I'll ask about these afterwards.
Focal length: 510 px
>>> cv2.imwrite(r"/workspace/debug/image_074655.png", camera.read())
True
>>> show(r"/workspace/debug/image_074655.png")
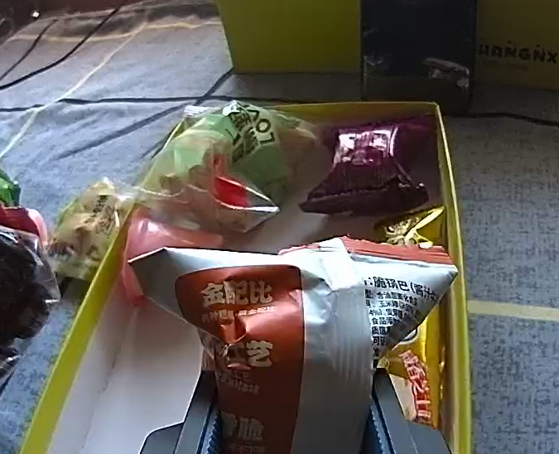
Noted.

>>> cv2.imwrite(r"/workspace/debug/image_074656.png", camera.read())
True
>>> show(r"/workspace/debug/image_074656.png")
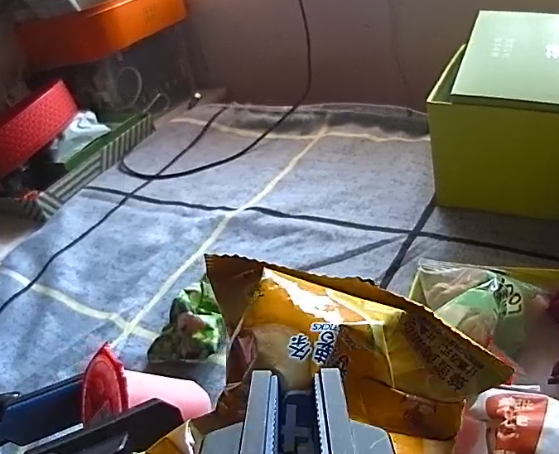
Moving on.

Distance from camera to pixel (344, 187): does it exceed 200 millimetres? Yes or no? Yes.
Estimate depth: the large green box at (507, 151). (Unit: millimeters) 356 millimetres.
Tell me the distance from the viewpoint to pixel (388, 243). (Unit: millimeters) 391 millimetres.
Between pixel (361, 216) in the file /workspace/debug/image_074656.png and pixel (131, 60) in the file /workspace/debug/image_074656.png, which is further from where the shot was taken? Pixel (131, 60) in the file /workspace/debug/image_074656.png.
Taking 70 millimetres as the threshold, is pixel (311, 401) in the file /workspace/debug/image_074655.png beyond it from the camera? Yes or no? Yes.
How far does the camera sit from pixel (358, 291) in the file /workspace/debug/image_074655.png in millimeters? 112 millimetres.
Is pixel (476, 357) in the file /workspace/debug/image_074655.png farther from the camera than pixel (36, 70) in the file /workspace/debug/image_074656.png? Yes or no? No.
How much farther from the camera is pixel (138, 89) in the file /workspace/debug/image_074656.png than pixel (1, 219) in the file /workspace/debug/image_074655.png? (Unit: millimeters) 618 millimetres.
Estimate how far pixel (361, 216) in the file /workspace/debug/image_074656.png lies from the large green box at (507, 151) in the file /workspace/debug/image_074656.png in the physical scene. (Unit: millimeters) 136 millimetres.
